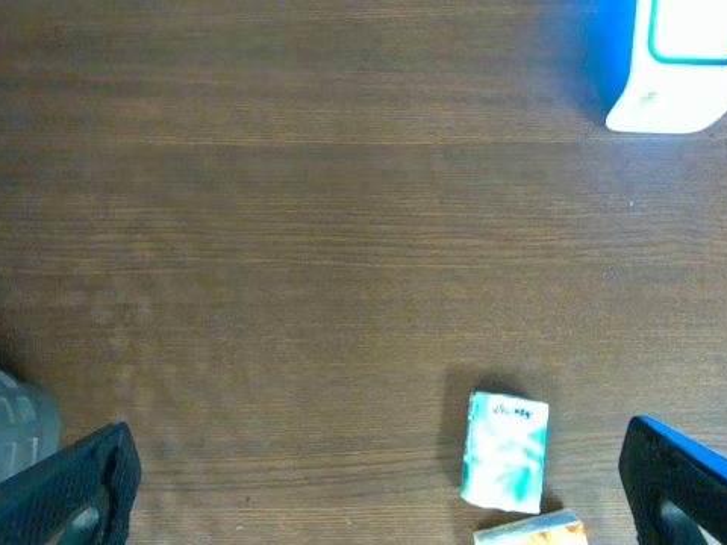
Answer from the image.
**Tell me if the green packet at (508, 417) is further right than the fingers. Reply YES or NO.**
YES

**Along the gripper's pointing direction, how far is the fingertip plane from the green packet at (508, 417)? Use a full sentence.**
Along the tool axis, the green packet at (508, 417) sits beyond the tool tip by 0.196m.

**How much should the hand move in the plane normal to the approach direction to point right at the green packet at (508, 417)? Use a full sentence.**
The alignment correction needed for the green packet at (508, 417) in gripper coordinates is 0.088m right and 0.171m down.

